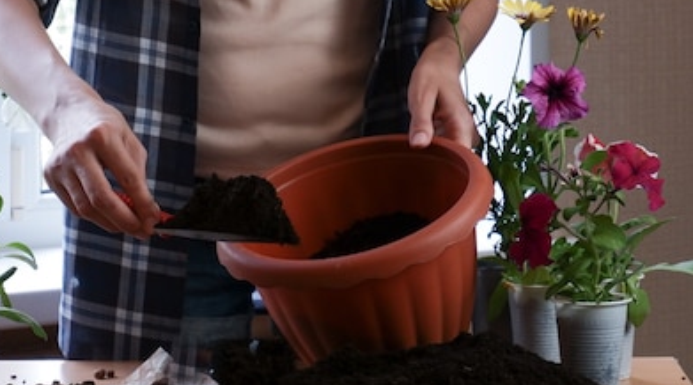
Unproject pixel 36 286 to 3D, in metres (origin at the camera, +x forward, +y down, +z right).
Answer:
(2.21, 0.14, -0.45)

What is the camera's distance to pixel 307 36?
152 centimetres

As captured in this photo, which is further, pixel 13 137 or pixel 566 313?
pixel 13 137

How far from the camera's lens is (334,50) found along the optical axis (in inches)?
60.8

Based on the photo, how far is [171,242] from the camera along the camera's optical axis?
1.52m

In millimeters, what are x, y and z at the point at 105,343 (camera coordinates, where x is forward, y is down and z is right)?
(1560, 156, -250)

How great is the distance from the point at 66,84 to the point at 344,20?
365 millimetres

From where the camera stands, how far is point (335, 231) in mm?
1383

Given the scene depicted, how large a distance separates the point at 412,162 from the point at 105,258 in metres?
0.38

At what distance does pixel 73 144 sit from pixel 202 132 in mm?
330

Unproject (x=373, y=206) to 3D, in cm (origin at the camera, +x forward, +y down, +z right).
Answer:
(139, 1, 2)

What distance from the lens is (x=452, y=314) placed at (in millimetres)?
1254

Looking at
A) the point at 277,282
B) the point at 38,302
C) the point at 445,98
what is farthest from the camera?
the point at 38,302

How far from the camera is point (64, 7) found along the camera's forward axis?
2.53 meters

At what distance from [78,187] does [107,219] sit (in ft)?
0.11

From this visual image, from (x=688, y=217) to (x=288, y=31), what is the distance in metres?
1.20

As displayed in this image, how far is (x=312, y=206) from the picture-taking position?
1372 mm

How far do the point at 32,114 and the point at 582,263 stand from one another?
51cm

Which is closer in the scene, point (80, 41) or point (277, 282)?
point (277, 282)

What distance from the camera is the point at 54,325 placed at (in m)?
2.22

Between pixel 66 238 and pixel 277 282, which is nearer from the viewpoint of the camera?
pixel 277 282

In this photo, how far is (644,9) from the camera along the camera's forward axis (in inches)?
96.5

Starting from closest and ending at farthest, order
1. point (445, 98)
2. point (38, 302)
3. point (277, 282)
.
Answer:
point (277, 282), point (445, 98), point (38, 302)
